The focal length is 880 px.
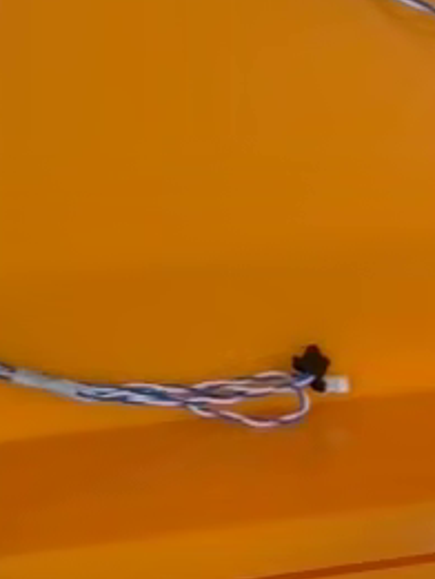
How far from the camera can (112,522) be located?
0.218 metres

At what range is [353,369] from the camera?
0.270 m

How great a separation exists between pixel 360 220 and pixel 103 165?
75 mm

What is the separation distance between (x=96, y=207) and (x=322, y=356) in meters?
0.080

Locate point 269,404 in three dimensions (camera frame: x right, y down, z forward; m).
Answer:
(0.016, 0.035, 0.266)

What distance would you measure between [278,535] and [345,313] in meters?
0.080

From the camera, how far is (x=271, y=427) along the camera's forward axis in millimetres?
263

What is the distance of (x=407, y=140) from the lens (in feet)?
0.841

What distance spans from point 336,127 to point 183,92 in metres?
0.044

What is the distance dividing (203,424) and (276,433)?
23 mm

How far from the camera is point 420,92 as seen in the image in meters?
0.254

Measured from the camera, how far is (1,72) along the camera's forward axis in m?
0.243

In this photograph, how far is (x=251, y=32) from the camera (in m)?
0.246

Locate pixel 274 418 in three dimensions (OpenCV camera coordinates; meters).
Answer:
(0.017, 0.040, 0.266)

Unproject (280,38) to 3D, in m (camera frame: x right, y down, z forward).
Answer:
(0.017, -0.067, 0.247)

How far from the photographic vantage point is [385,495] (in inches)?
8.59

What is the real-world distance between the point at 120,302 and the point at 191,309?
0.021 m

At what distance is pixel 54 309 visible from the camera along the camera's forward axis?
25.7cm
